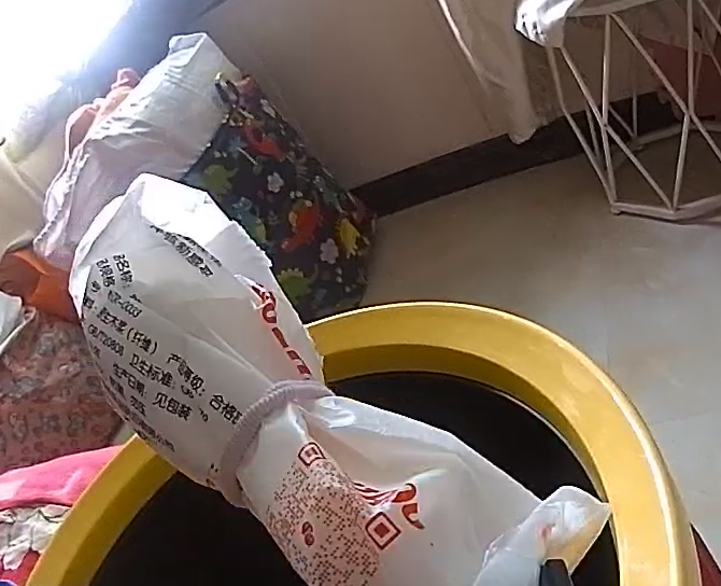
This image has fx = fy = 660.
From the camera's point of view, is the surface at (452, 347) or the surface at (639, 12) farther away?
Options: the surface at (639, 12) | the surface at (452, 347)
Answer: the surface at (639, 12)
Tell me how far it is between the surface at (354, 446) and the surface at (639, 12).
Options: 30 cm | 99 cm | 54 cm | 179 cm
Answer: 99 cm
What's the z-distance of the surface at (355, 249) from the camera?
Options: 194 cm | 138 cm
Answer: 138 cm
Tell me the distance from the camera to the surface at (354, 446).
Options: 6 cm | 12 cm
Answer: 12 cm
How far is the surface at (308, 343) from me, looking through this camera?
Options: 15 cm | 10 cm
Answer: 15 cm
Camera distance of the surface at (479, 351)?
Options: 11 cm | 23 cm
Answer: 23 cm
